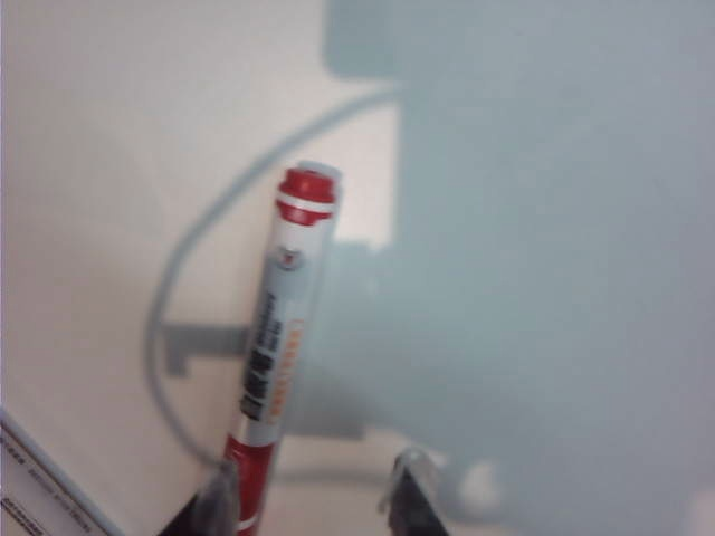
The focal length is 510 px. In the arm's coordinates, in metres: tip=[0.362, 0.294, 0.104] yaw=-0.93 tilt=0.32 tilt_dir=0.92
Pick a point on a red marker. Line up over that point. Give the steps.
Red marker: pixel (304, 209)
Where the gripper would land: (355, 342)
Offset right in the image ~ -0.013 m
Offset up in the image ~ 0.041 m
Image right, in the arm's axes = (cos(yaw), sin(yaw)) = (cos(-0.93), sin(-0.93)) = (0.598, -0.802)
Image up, in the arm's axes = (-sin(yaw), cos(yaw)) = (0.802, 0.598)
Move = offset right * image right + offset up * image up = -0.013 * (0.598, -0.802) + 0.041 * (0.802, 0.598) = (0.025, 0.035) m
New position = tip + move = (0.362, 0.294) + (0.025, 0.035) = (0.387, 0.329) m
Length of the move = sqrt(0.025**2 + 0.035**2) = 0.043 m
Already lined up (within 0.02 m)? 0.043 >= 0.02, so no
